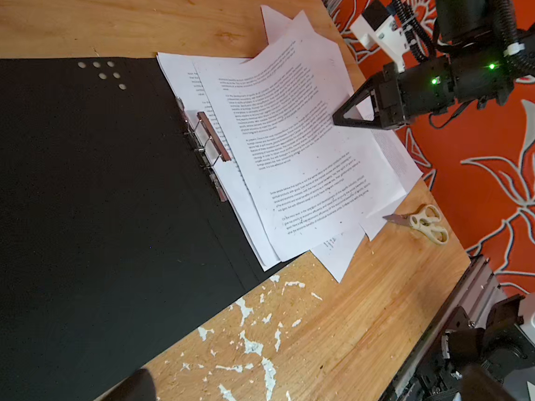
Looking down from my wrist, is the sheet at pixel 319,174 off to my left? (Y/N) N
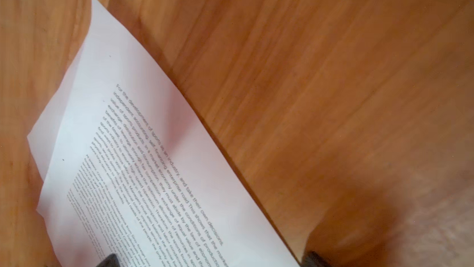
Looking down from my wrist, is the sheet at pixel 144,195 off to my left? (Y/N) Y
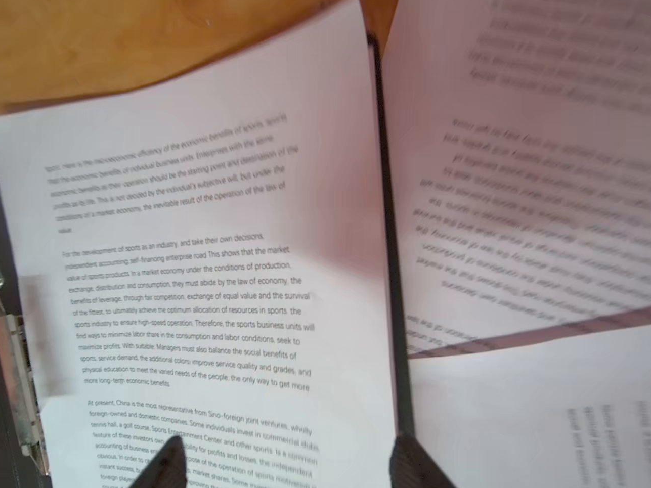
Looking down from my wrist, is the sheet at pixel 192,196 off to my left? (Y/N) Y
